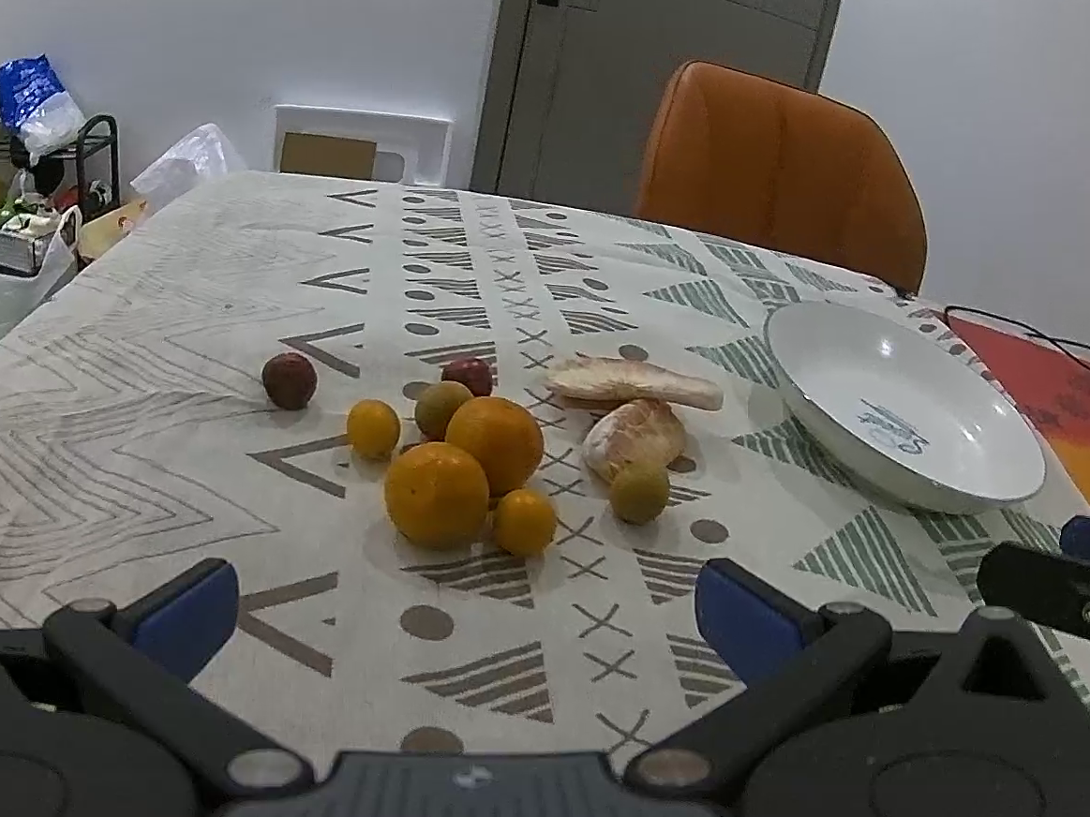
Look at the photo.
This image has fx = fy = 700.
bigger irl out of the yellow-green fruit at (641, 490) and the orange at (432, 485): the orange
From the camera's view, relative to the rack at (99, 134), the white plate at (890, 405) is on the right.
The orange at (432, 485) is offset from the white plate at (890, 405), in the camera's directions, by 30 cm to the left, 3 cm down and 16 cm back.
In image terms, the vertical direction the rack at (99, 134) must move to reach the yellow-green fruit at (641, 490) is down.
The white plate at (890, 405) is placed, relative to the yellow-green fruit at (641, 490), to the right in this shot.
